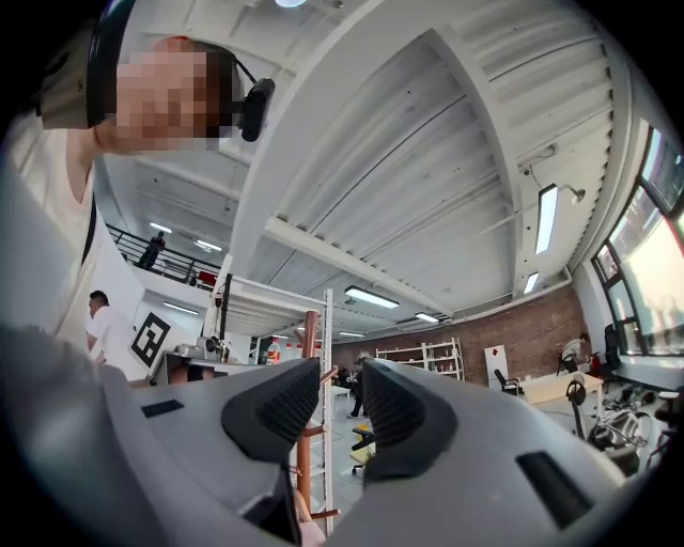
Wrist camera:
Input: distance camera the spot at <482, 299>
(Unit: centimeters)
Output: Its depth is about 365.6 cm.
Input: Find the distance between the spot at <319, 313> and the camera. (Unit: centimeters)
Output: Somewhere near 94.0 cm.
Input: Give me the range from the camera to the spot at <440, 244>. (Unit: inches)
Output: That's 74.6 in.
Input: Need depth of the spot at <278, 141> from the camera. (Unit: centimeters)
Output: Its depth is about 72.7 cm.
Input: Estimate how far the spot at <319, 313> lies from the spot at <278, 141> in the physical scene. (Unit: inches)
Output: Around 41.1 in.
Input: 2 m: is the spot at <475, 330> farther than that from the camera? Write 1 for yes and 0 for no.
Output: 1
